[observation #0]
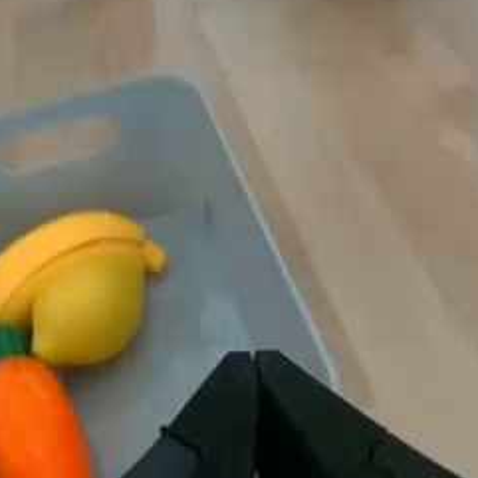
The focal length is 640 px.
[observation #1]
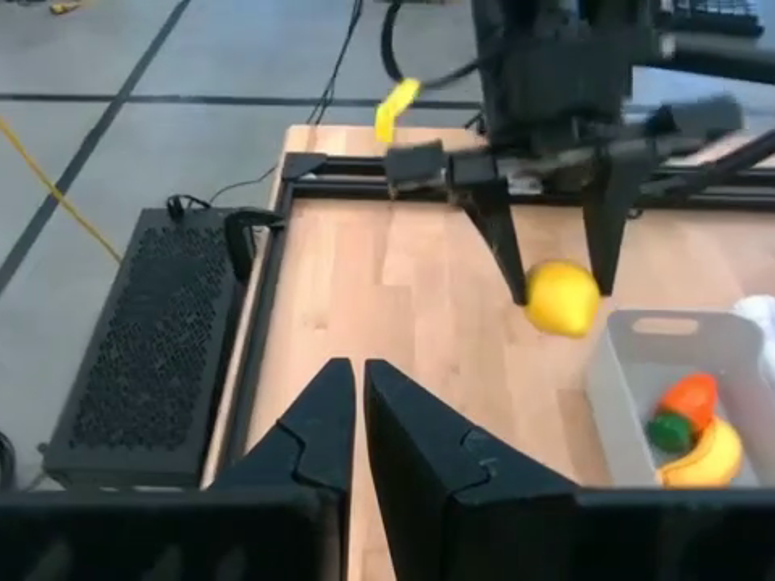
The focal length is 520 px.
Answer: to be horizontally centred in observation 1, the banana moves left.
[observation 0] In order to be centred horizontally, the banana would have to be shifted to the right.
